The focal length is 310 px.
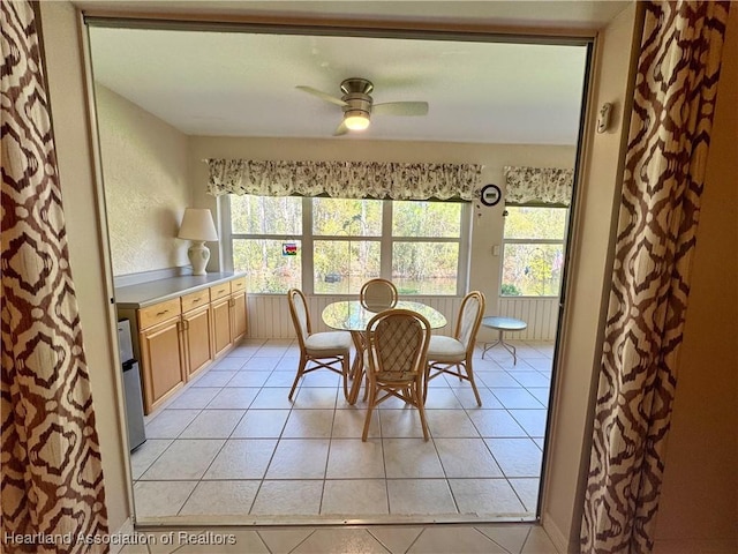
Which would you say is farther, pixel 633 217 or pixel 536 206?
pixel 536 206

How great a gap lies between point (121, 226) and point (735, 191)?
355 cm

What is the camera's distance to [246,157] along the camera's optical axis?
3.56 m

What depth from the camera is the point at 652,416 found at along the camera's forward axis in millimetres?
1010

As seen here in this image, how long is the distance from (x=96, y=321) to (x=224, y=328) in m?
2.13

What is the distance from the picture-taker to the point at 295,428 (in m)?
2.10

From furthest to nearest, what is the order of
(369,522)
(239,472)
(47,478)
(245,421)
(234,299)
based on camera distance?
1. (234,299)
2. (245,421)
3. (239,472)
4. (369,522)
5. (47,478)

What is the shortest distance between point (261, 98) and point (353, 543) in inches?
115

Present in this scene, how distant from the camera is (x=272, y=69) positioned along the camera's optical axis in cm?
202

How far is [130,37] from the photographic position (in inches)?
66.7

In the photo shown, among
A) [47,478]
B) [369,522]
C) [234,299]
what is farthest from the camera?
[234,299]

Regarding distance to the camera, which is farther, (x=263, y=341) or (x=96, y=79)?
(x=263, y=341)

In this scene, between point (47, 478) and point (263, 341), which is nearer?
point (47, 478)

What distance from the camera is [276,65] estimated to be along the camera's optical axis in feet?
6.46

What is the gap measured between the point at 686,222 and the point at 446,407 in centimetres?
191

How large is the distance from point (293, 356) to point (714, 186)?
327 centimetres

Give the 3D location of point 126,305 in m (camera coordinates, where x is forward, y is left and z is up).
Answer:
(1.98, 1.55, -0.18)

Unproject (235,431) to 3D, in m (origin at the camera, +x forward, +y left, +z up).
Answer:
(2.08, 0.89, -1.03)

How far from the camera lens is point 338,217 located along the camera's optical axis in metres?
3.75

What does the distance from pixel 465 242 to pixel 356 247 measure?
4.42ft

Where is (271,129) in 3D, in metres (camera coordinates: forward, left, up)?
(3.27, 1.03, 1.55)

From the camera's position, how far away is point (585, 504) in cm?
114

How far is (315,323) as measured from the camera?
3.90 meters
